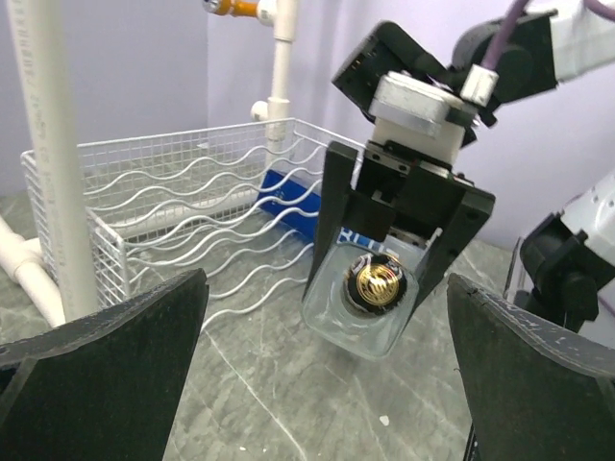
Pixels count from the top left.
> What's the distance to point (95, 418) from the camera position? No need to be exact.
9 cm
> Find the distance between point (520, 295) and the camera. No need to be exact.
55 cm
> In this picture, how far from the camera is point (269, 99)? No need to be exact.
65 cm
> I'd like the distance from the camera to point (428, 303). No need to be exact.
52 cm
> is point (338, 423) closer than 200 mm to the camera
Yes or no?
No
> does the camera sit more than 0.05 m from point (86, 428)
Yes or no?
Yes
